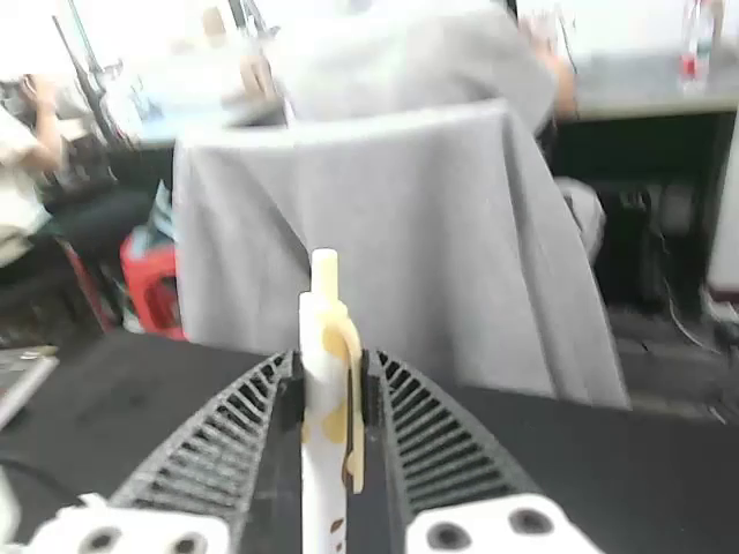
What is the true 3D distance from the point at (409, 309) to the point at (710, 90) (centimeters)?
94.8 centimeters.
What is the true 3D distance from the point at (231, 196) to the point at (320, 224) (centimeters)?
13.5 centimeters.
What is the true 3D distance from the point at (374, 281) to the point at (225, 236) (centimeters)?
21.0 centimeters.
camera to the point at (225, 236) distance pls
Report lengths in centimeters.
67.6 centimeters.
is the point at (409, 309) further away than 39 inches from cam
No.
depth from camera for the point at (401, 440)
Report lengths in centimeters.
9.8 centimeters.
